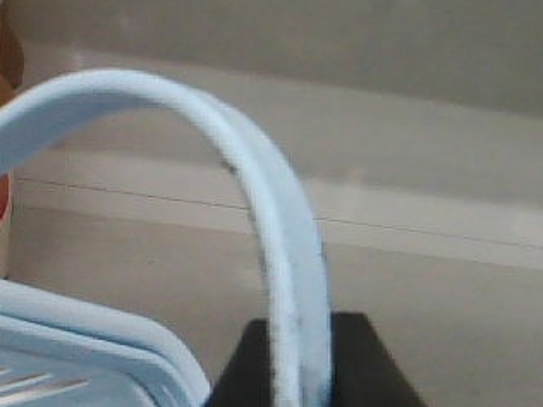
(1) Please report the distance between the lens and the point at x=42, y=4. (Unit: millimeters) Answer in JSON.
Solution: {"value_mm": 577}
(2) Please report the distance between the lens and the point at x=78, y=208. (Unit: millimeters) Answer in JSON.
Solution: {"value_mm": 637}
(3) Please report the distance between the lens and the point at x=526, y=385. (Unit: millimeters) Answer in JSON.
Solution: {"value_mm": 552}
(4) Please report the distance between the lens and the point at x=344, y=174. (Unit: millimeters) Answer in JSON.
Solution: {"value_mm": 642}
(5) Please report the distance between the lens and the point at x=141, y=45. (Unit: millimeters) Answer in JSON.
Solution: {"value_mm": 593}
(6) Please report the distance between the lens and the point at x=128, y=255. (Unit: millimeters) Answer in JSON.
Solution: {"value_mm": 594}
(7) What's the range from the camera to the point at x=394, y=256 in millimeters? Answer in JSON.
Solution: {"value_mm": 669}
(8) distance from the point at x=128, y=255 to the point at x=526, y=385 in millimeters? Answer in JSON.
Solution: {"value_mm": 278}
